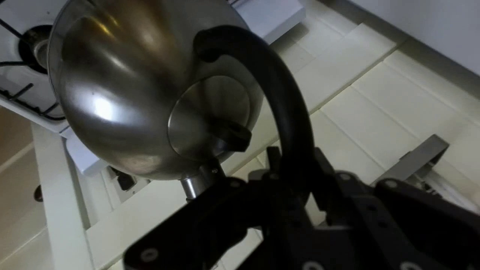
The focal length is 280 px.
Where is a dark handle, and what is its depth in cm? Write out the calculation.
Position in the image: (225, 39)
Opposite edges: (217, 26), (314, 159)
Size in the image = sqrt((314 - 217)^2 + (159 - 26)^2) = 165 px
True size ≈ 9.4 cm
Distance = focal length * true size / size in the image = 280 * 9.4 / 165 = 16.0 cm
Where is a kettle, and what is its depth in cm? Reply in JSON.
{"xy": [159, 62], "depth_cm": 18.8}
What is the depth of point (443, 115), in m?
0.483
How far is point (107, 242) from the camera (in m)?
0.584
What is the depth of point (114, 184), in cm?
66.0
